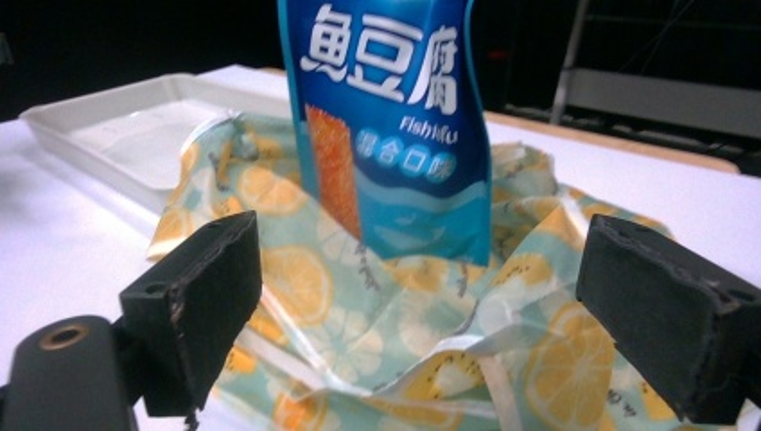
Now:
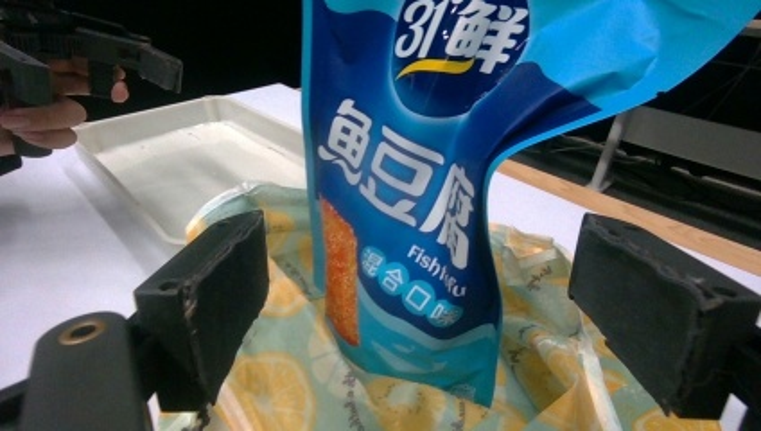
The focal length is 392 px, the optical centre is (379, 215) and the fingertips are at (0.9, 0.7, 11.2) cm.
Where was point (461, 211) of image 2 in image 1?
[445, 61]
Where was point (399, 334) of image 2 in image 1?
[399, 206]
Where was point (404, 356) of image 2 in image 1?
[406, 229]
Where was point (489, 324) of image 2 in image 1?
[479, 181]
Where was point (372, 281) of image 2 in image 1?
[369, 160]
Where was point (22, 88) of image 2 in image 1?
out of view
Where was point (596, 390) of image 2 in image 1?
[575, 217]
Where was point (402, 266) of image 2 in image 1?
[396, 137]
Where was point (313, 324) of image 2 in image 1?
[318, 212]
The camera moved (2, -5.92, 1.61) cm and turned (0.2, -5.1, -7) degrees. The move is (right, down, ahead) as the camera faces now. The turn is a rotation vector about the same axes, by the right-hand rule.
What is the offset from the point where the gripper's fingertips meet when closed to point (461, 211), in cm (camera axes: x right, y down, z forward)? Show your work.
Match in image 1: (445, 61)
Lens distortion: small
Corrected for the turn = (445, 61) rotated by (-0.2, 5.1, 7) degrees = (500, 71)
Shift in y = 71 − 211 = -140 px
Pixels from centre = 71 − 215 = -144 px
Depth = (focal length × move down − pixels from centre × move ahead) ÷ shift = (392 × (-5.92) − (-144) × 1.61) ÷ (-140) = (-2320.64 − (-231.84)) ÷ (-140) = -2088.8 ÷ (-140) = 14.9 cm
Right of the camera = (x − centre x) × depth ÷ focal length = (461 − 379) × 14.9 ÷ 392 = 3.1 cm
Down from the camera = (y − centre y) × depth ÷ focal length = (211 − 215) × 14.9 ÷ 392 = -0.2 cm
Offset = (right, down, depth) − fingertips = (3.1, -0.2, 14.9) − (0.9, 0.7, 11.2) = (2.2, -0.9, 3.7) cm
Would closing now pinch that exact spot? no
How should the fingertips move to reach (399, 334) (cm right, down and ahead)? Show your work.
Match in image 1: (399, 206)
Lens distortion: small
Corrected for the turn = (399, 206) rotated by (-0.2, 5.1, 7) degrees = (435, 212)
Shift in y = 212 − 334 = -122 px
Pixels from centre = 212 − 215 = -3 px
Depth = (focal length × move down − pixels from centre × move ahead) ÷ shift = (392 × (-5.92) − (-3) × 1.61) ÷ (-122) = (-2320.64 − (-4.83)) ÷ (-122) = -2315.81 ÷ (-122) = 19.0 cm
Right of the camera = (x − centre x) × depth ÷ focal length = (399 − 379) × 19.0 ÷ 392 = 1.0 cm
Down from the camera = (y − centre y) × depth ÷ focal length = (334 − 215) × 19.0 ÷ 392 = 5.8 cm
Offset = (right, down, depth) − fingertips = (1.0, 5.8, 19.0) − (0.9, 0.7, 11.2) = (0.1, 5.1, 7.8) cm
Would closing now pinch that exact spot? no
